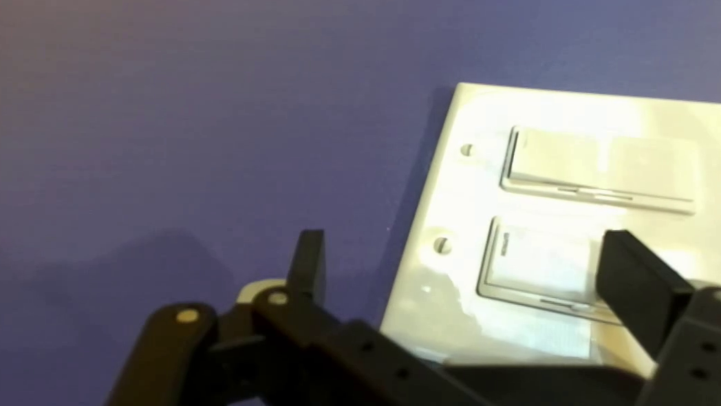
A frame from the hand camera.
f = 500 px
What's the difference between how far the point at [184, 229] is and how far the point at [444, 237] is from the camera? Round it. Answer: roughly 3 centimeters
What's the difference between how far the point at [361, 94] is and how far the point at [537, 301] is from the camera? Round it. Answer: roughly 8 centimeters
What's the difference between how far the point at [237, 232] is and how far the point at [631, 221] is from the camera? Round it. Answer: roughly 4 centimeters
